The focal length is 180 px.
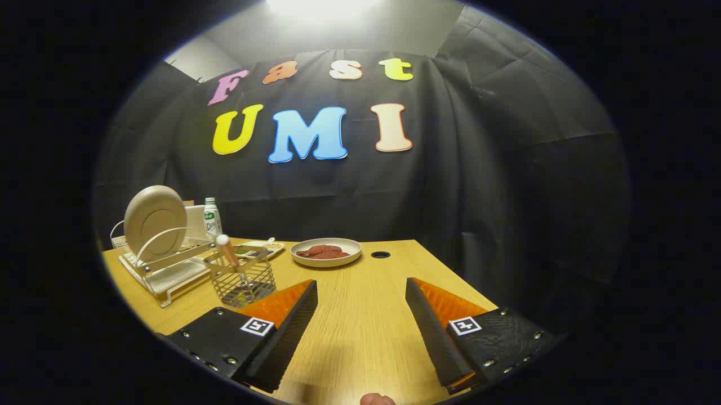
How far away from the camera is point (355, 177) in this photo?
2.449ft

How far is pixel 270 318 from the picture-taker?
0.078m

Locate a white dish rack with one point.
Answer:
(163,270)

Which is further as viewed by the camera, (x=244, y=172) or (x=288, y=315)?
(x=244, y=172)

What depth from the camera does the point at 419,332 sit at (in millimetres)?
170

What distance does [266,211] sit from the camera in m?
0.713

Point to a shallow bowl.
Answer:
[326,251]

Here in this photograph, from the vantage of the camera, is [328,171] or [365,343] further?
[328,171]

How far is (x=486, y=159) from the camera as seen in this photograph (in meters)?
0.603

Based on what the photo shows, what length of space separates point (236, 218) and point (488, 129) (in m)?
1.192

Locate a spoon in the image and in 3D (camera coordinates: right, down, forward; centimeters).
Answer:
(228, 251), at (-15.2, 5.3, 15.8)

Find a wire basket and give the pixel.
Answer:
[243,283]

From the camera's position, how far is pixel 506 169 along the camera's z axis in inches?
20.79

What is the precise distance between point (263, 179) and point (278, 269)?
0.513 meters

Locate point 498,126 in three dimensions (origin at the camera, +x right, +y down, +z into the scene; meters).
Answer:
(0.544, -0.392, 0.527)

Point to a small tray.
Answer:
(260, 248)

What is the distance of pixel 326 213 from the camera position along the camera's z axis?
74.1 centimetres

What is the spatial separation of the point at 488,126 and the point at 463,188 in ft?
1.121

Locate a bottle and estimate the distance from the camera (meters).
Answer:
(212, 218), 0.444 meters

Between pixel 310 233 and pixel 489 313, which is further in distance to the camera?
pixel 310 233

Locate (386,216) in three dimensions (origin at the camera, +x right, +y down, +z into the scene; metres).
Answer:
(0.088, 0.033, 0.760)

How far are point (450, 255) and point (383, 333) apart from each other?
0.674m

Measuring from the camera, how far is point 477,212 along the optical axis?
2.120 ft
